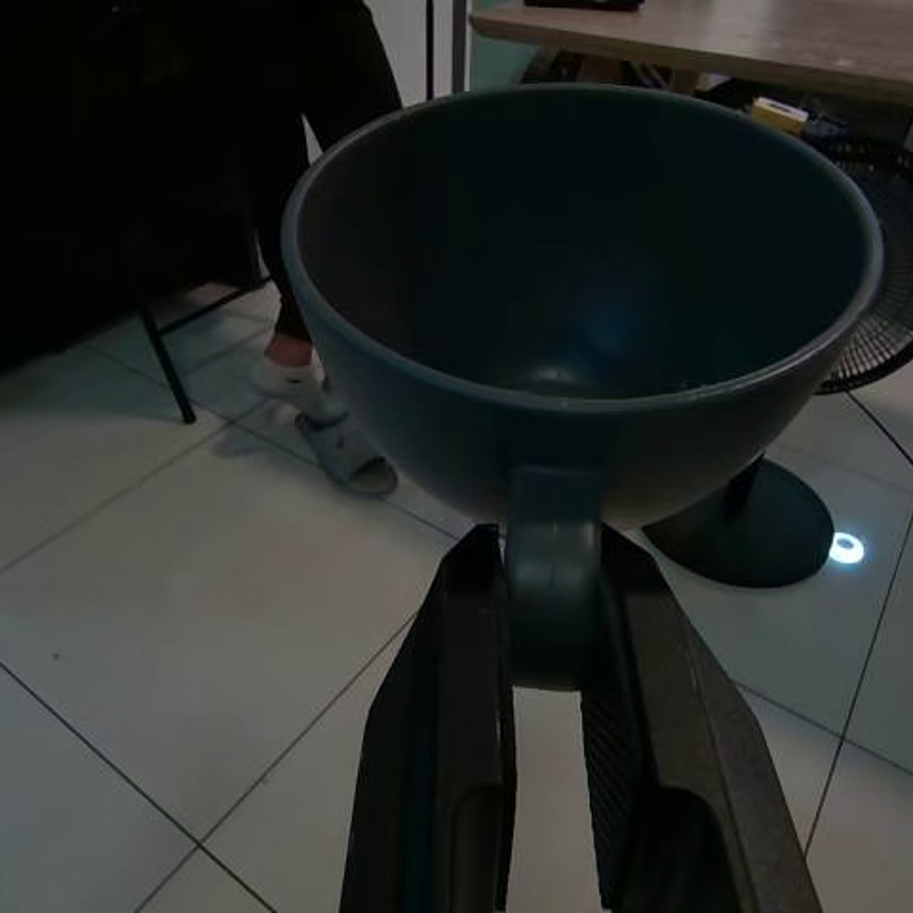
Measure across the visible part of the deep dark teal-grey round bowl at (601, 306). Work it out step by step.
True span ≈ 6.9 cm
Opposite edges: (293, 286), (857, 324)
Span in pixels = √((857 − 293)² + (324 − 286)²) = 565 px
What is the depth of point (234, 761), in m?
0.881
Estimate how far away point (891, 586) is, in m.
1.104
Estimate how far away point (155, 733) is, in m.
0.907
